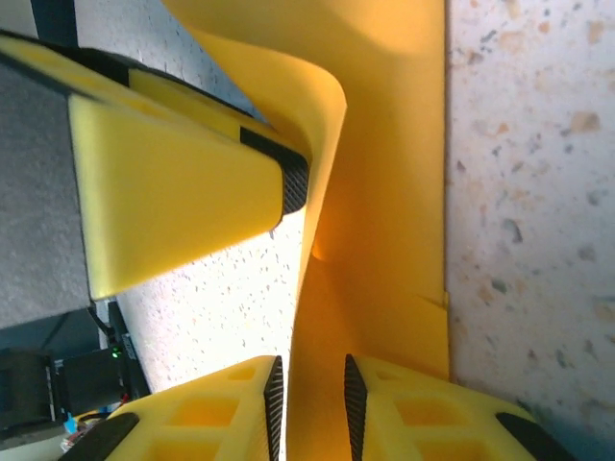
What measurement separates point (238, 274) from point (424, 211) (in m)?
0.101

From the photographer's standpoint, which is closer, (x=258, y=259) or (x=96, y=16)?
(x=258, y=259)

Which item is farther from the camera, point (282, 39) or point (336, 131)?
point (282, 39)

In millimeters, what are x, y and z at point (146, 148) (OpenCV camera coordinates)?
(-28, -15, 64)

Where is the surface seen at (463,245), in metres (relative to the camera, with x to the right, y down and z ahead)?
(0.030, 0.002, 0.073)

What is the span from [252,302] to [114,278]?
9.1 centimetres

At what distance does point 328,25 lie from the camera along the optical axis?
9.3cm

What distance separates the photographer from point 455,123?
0.235 ft

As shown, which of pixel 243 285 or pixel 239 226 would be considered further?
pixel 243 285

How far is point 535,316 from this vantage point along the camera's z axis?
0.209 feet

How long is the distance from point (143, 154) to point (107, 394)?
0.426 meters

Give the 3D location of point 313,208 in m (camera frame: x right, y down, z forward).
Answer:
(0.001, -0.006, 0.091)

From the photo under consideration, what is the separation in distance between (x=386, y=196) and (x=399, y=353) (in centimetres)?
3.7

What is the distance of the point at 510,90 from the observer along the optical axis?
0.063 metres

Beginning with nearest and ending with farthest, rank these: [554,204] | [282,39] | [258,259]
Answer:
[554,204]
[282,39]
[258,259]

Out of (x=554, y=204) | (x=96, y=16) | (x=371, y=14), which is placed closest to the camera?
(x=554, y=204)

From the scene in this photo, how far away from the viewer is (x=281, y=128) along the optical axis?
114 millimetres

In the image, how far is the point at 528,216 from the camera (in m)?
0.063

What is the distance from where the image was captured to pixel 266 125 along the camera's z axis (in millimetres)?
123

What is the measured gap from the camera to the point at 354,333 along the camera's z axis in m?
0.098

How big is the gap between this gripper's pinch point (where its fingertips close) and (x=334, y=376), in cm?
0.7

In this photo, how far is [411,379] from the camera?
0.244 ft

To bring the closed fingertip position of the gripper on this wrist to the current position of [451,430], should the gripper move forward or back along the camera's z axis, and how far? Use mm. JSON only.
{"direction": "back", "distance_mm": 36}

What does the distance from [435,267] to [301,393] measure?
1.84 inches

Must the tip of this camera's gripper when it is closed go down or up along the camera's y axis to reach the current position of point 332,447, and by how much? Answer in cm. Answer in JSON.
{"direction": "down", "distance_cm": 2.0}

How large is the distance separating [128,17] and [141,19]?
0.124ft

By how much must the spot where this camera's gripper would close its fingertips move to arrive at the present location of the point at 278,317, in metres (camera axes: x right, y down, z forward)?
(-0.013, -0.004, 0.045)
